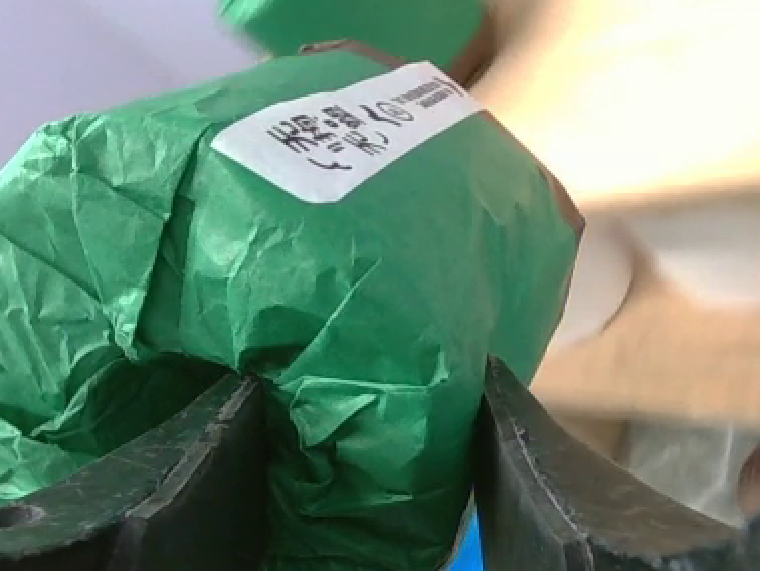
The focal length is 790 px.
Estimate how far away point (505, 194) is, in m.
0.157
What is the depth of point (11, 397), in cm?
13.2
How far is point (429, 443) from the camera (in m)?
0.118
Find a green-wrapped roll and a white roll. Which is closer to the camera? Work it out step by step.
Green-wrapped roll: at (352, 242), depth ≈ 11.6 cm
White roll: at (732, 256), depth ≈ 45.8 cm
Comparison: 11.6 < 45.8
Answer: green-wrapped roll
